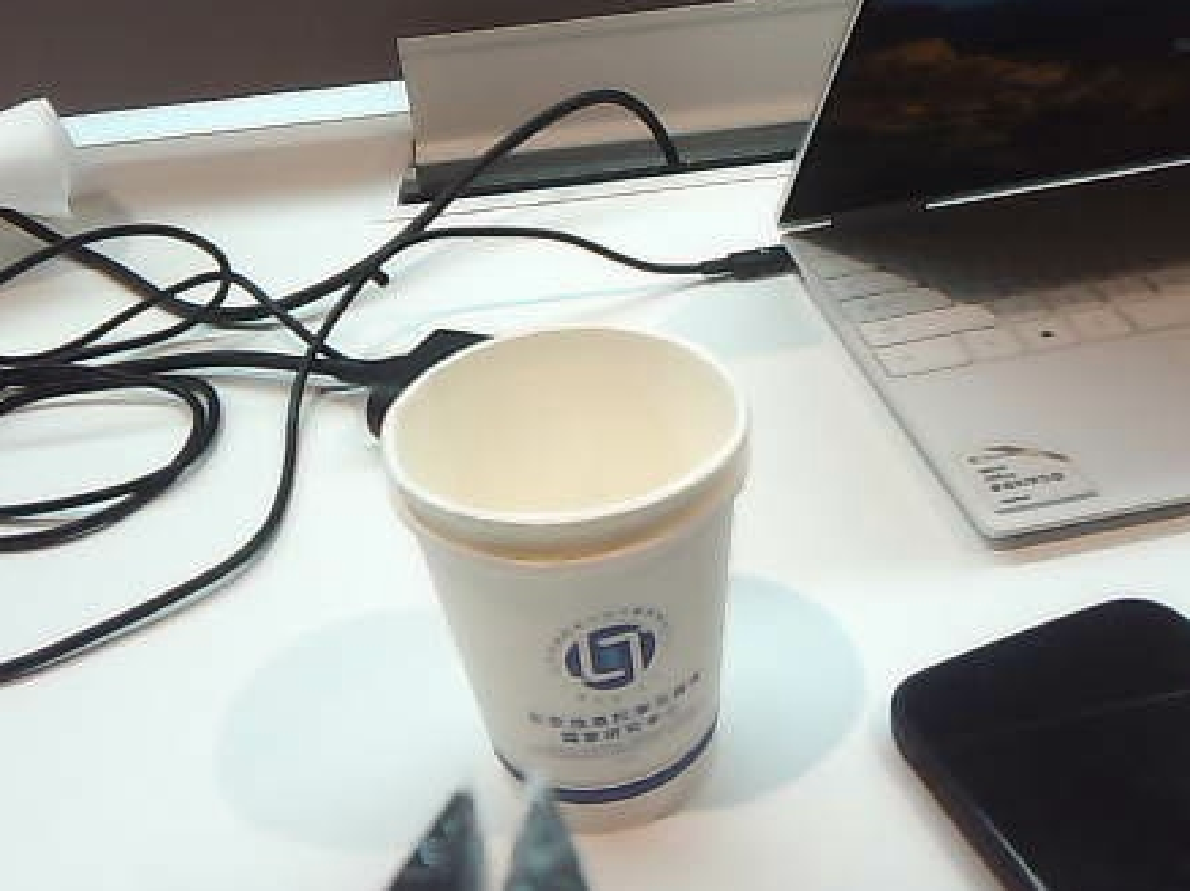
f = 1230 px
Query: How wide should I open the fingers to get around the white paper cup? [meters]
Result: 0.063
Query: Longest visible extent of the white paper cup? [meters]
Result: 0.098
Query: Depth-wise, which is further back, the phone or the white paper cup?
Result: phone
